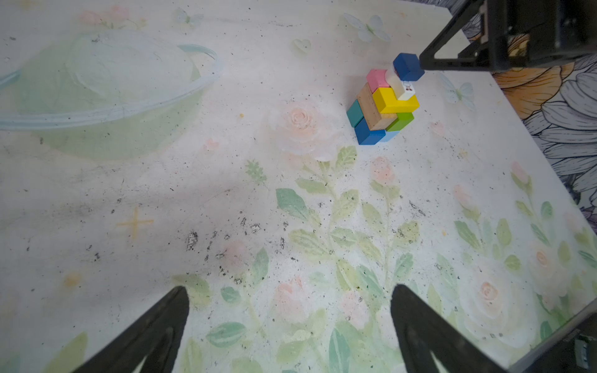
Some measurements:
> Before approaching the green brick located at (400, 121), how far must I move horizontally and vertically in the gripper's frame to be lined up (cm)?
Shift 16.3 centimetres to the right and 2.1 centimetres up.
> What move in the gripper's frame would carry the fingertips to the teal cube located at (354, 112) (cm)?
In the end effector's frame, the offset from the fingertips to the teal cube located at (354, 112) is 10.7 centimetres to the right, 2.6 centimetres up and 28.5 centimetres forward.
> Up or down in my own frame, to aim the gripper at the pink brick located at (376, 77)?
For pointing at the pink brick located at (376, 77), the required vertical shift in the gripper's own frame is up.
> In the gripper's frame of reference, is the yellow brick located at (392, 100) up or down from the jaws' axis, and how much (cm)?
You'd move 5.0 centimetres up.
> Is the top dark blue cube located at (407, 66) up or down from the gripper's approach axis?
Shift up.
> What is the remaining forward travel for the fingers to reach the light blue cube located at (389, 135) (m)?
Around 0.265 metres forward.
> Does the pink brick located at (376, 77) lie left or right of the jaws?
Should be right.
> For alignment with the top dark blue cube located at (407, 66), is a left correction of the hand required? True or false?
false
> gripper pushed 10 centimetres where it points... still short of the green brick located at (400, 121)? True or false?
true
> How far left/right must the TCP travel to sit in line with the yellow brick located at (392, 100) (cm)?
Something like 14.2 centimetres to the right.
